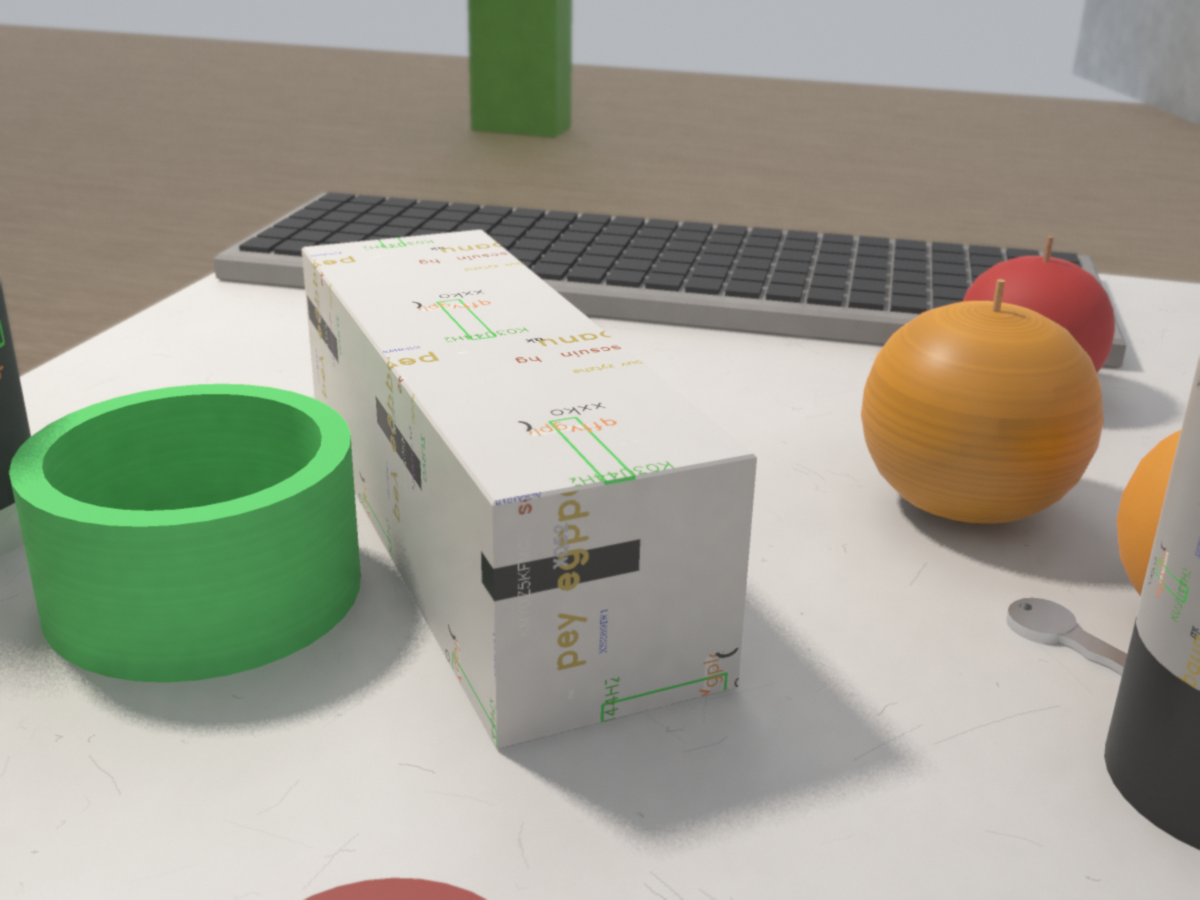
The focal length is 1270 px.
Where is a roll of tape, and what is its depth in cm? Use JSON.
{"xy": [195, 560], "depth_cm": 32.6}
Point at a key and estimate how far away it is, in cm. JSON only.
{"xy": [1060, 629], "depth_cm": 36.6}
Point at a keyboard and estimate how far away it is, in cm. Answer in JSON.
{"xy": [664, 265], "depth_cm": 62.4}
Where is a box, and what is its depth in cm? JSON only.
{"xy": [532, 484], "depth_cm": 29.5}
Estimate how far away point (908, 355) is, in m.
0.406
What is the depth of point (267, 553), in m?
0.336
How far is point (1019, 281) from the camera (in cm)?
49.9
